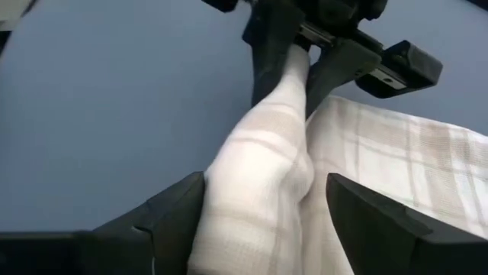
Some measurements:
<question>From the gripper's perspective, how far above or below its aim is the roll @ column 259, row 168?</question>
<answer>You need 0.6 cm up.</answer>
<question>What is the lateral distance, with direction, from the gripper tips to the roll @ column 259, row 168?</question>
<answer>0.4 cm left, approximately.</answer>
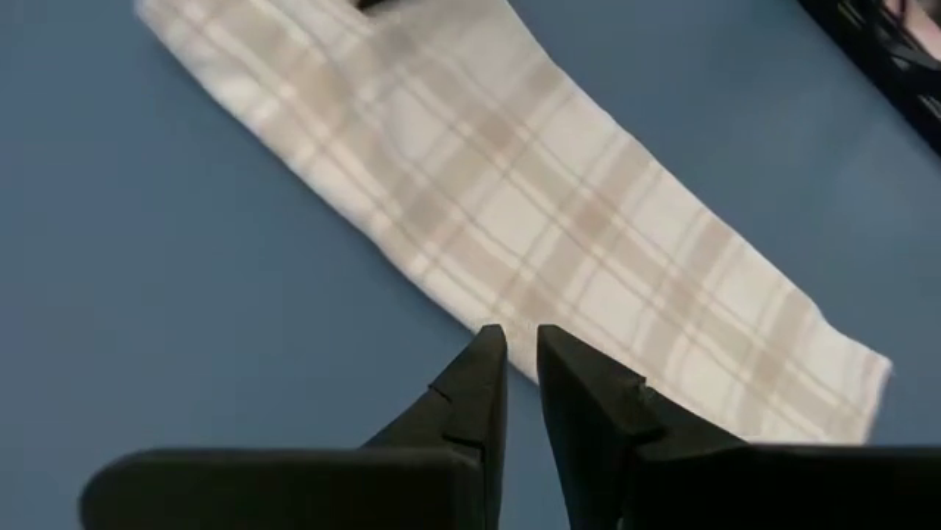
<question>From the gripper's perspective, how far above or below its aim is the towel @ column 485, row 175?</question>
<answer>You need 1.0 cm up.</answer>
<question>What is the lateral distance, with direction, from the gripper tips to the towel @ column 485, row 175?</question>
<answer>0.4 cm left, approximately.</answer>
